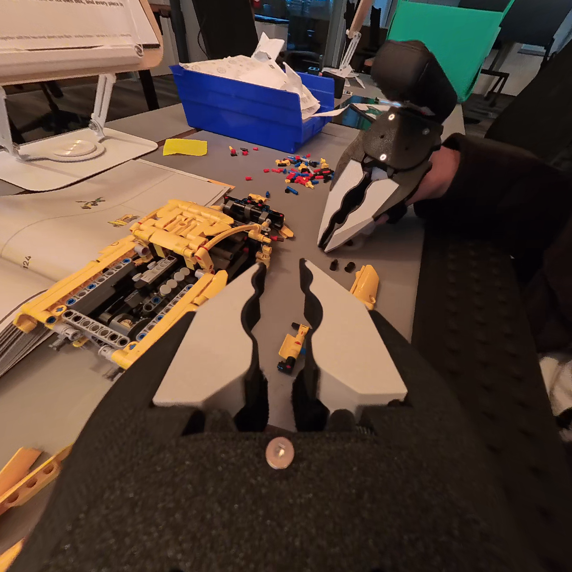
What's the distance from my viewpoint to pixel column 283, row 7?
445.4 cm.

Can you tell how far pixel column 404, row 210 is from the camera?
27.5 cm.

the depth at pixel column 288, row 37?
460.6 cm.

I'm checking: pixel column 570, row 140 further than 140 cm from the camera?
Nope.

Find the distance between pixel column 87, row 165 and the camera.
38.1 cm.

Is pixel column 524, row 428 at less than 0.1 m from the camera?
Nope.

